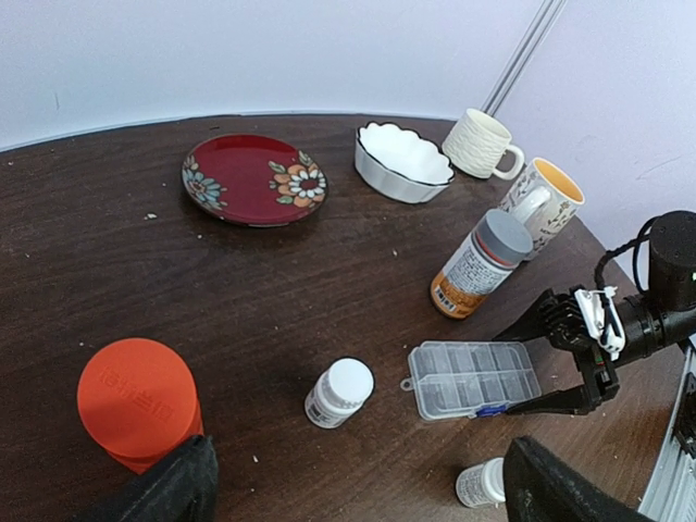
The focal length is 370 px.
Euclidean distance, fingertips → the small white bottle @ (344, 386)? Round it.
12 cm in a straight line.
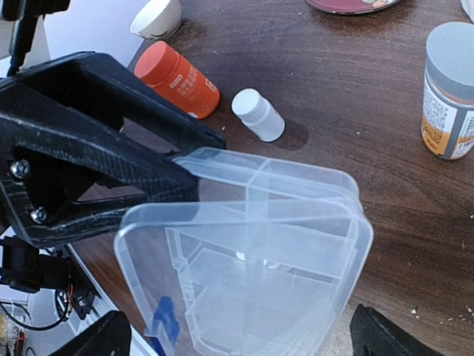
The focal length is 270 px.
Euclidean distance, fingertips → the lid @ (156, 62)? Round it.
26 cm in a straight line.
